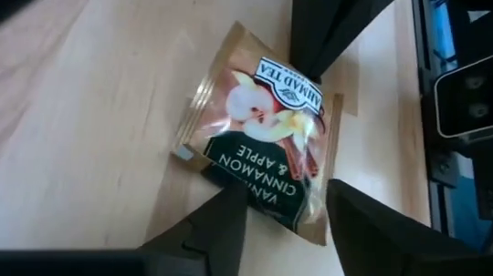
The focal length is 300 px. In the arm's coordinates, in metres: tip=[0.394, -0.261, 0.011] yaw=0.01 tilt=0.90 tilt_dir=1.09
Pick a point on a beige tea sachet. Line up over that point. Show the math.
Beige tea sachet: pixel (264, 132)
Spot straight below the gripper: (289, 194)
Offset right in the image ≈ -0.016 m
Offset up in the image ≈ 0.017 m
Image right, in the arm's axes = (cos(yaw), sin(yaw)) = (cos(0.01), sin(0.01)) = (1.000, 0.010)
Image up, in the arm's axes = (-sin(yaw), cos(yaw)) = (-0.010, 1.000)
Move = offset right × image right + offset up × image up = -0.016 × (1.000, 0.010) + 0.017 × (-0.010, 1.000) = (-0.016, 0.017) m
New position = tip + move = (0.394, -0.261) + (-0.016, 0.017) = (0.378, -0.244) m
Length of the move = √((-0.016)² + 0.017²) = 0.023 m
Lined up before the move (within 0.02 m)? 0.023 ≥ 0.02, so no
